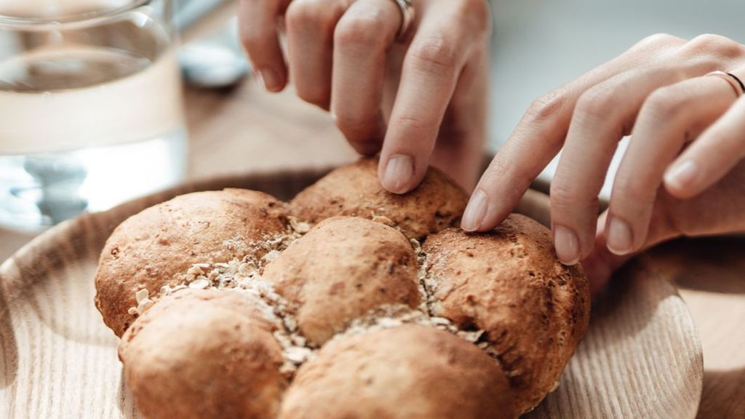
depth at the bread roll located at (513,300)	389 millimeters
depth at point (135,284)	404 millimeters
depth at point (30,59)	553 millimeters
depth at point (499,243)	410 millimeters
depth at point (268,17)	507 millimeters
